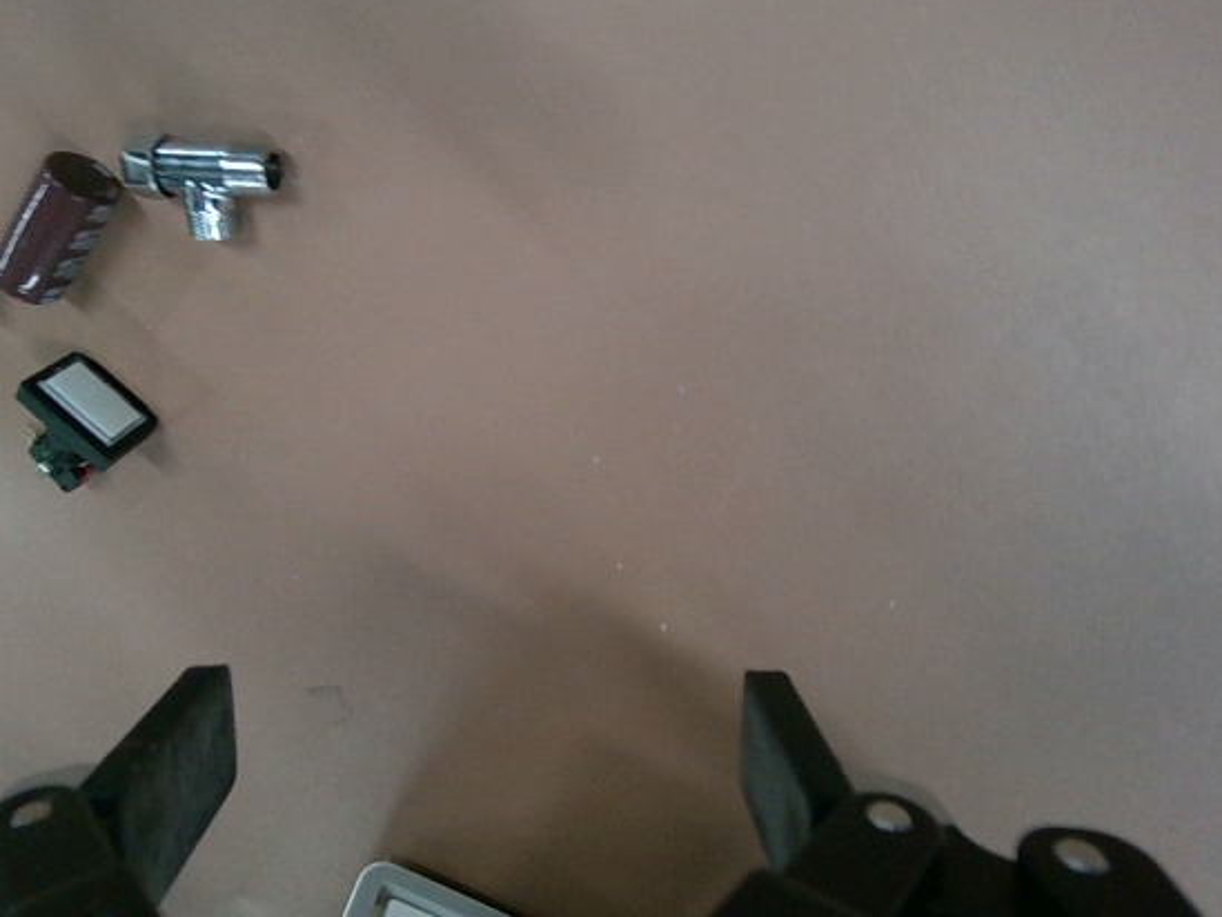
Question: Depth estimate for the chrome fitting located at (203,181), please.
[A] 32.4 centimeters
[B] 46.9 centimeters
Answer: A

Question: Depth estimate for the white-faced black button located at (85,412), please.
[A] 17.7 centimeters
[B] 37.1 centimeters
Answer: B

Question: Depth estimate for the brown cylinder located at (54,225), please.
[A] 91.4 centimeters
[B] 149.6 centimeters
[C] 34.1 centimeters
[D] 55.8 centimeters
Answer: C

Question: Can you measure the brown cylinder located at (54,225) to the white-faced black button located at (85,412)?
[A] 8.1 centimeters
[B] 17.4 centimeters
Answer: A

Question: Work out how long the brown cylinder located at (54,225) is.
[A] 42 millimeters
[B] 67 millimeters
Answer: B

